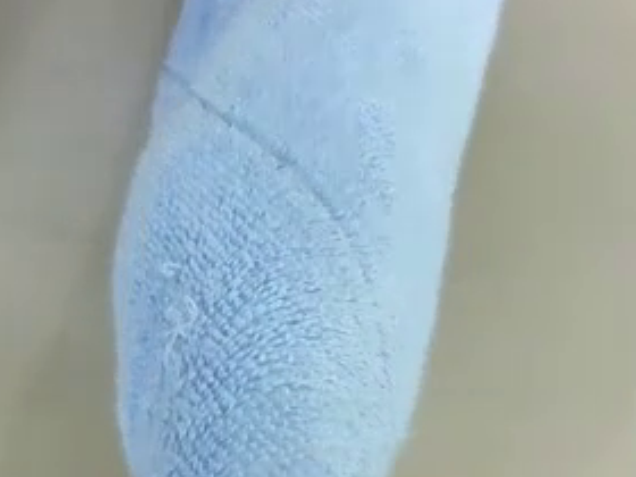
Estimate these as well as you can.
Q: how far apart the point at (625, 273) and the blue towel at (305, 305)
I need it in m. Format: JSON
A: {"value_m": 0.244}
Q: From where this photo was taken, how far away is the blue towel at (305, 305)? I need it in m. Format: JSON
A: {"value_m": 0.110}
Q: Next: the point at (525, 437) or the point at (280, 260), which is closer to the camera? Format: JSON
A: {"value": "point at (280, 260)"}
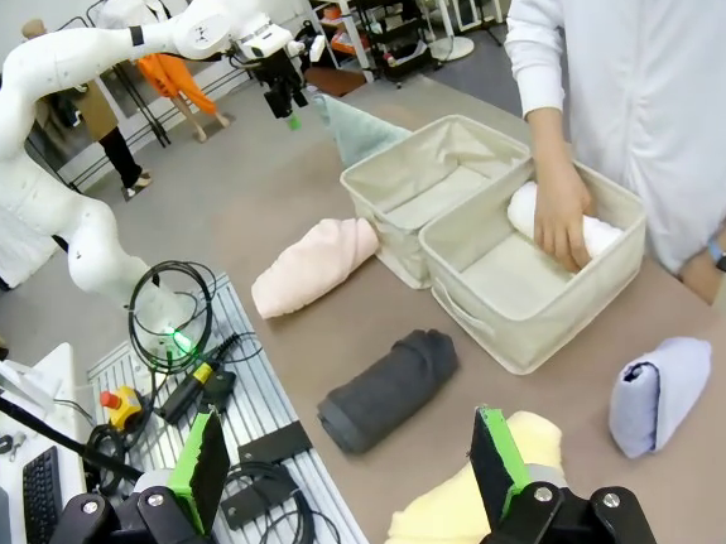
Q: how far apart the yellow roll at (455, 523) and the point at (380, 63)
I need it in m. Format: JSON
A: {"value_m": 3.234}
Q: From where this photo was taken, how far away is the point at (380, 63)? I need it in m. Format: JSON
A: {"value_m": 3.122}
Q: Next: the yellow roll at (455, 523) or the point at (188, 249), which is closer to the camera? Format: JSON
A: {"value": "yellow roll at (455, 523)"}
